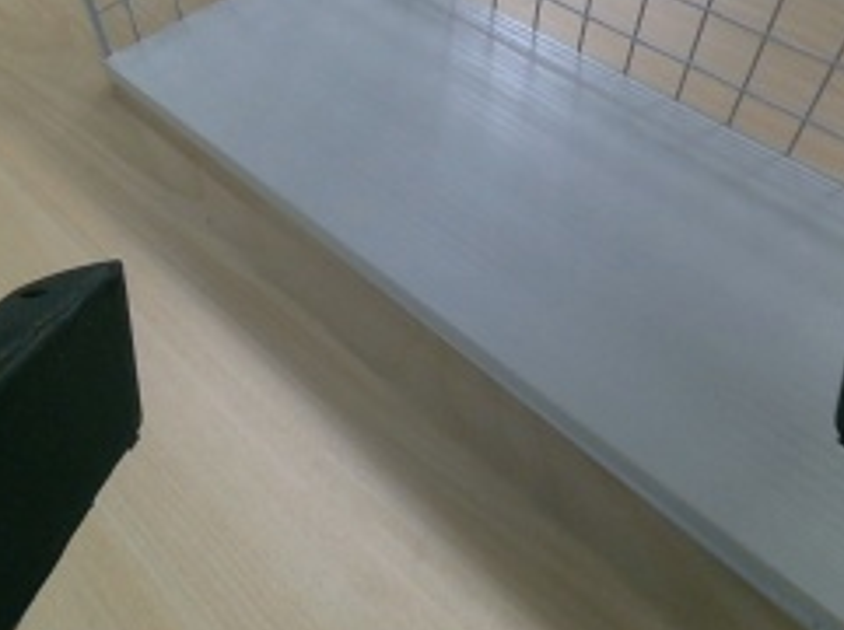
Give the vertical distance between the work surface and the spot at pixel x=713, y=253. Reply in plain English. Measured up from the work surface, the spot at pixel x=713, y=253 is at 1.6 centimeters.
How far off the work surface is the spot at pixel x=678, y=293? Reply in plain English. The spot at pixel x=678, y=293 is 1.6 centimeters above the work surface.
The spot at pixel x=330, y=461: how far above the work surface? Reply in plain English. Measured up from the work surface, the spot at pixel x=330, y=461 is at 0.0 centimeters.
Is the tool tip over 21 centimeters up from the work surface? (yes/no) No.
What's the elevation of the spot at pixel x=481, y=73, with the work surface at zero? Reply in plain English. Measured up from the work surface, the spot at pixel x=481, y=73 is at 1.8 centimeters.
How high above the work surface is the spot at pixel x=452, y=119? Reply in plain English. Measured up from the work surface, the spot at pixel x=452, y=119 is at 1.7 centimeters.
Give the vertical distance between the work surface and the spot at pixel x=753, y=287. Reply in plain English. Measured up from the work surface, the spot at pixel x=753, y=287 is at 1.6 centimeters.
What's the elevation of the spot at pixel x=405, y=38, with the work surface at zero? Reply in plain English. Measured up from the work surface, the spot at pixel x=405, y=38 is at 1.8 centimeters.
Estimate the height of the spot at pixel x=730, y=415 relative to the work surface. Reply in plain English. Measured up from the work surface, the spot at pixel x=730, y=415 is at 1.6 centimeters.
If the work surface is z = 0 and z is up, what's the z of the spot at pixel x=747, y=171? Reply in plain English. Measured up from the work surface, the spot at pixel x=747, y=171 is at 1.7 centimeters.
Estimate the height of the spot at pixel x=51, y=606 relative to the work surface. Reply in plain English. Measured up from the work surface, the spot at pixel x=51, y=606 is at 0.0 centimeters.
